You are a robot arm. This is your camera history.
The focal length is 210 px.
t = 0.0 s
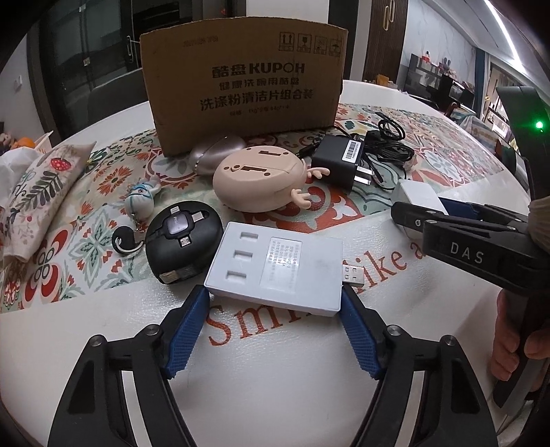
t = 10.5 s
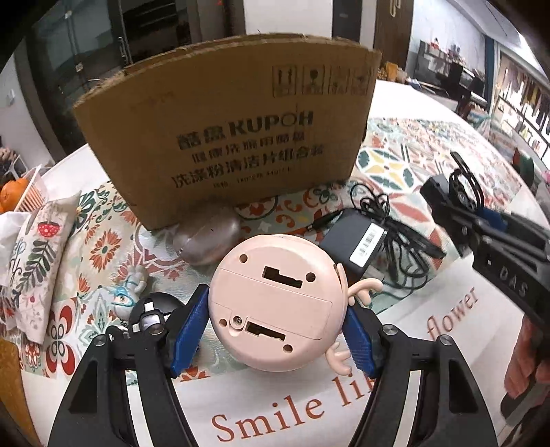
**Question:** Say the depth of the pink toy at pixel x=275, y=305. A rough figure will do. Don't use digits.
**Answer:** Eighty-six millimetres.

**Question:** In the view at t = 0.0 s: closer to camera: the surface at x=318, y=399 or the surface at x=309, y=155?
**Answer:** The surface at x=318, y=399.

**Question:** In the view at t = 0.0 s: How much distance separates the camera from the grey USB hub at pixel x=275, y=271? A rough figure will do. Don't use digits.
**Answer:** One hundred twelve millimetres.

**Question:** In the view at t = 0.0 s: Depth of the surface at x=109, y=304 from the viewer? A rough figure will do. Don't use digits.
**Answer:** One hundred nine millimetres.

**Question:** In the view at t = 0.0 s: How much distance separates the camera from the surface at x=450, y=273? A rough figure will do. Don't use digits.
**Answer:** One hundred twenty-eight millimetres.

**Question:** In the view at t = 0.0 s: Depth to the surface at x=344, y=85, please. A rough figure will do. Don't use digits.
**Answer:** Five hundred seventeen millimetres.

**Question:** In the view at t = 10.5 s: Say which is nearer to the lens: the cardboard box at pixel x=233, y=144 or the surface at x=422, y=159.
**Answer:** The cardboard box at pixel x=233, y=144.

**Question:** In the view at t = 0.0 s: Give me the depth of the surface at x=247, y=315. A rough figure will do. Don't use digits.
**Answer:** One hundred thirteen millimetres.

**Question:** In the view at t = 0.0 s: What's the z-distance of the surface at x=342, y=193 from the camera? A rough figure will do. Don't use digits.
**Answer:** One hundred seventy-nine millimetres.

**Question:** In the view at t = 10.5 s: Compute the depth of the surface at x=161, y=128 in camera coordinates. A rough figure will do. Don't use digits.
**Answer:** One hundred thirteen millimetres.

